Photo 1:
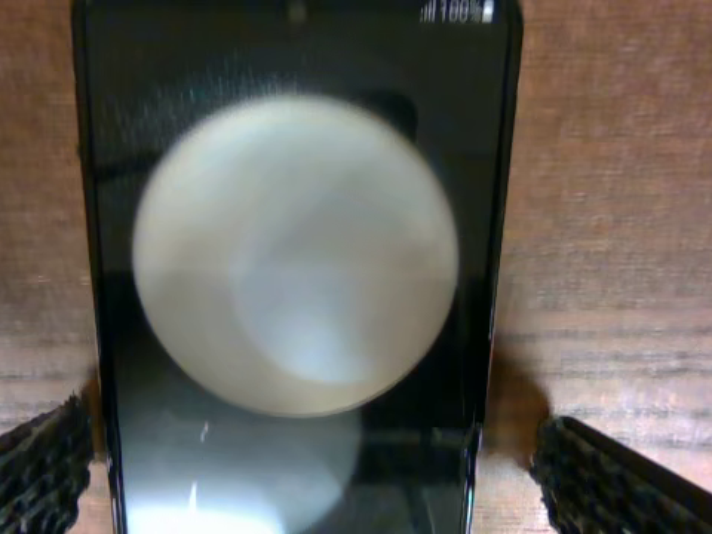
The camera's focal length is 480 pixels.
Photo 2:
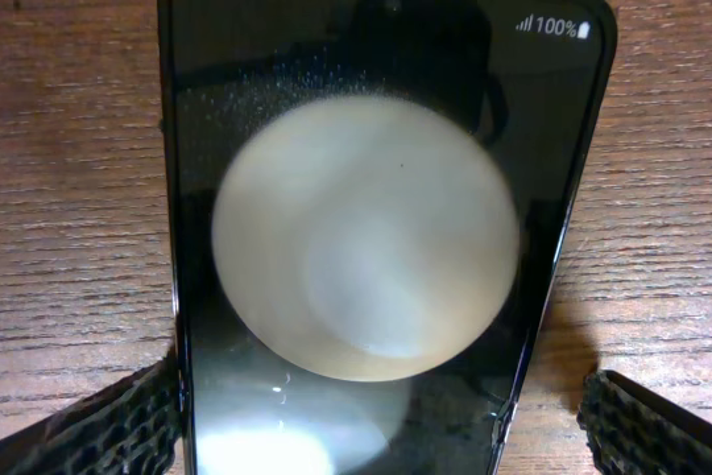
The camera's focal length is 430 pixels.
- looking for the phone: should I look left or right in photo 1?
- left
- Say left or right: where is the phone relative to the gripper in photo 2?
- right
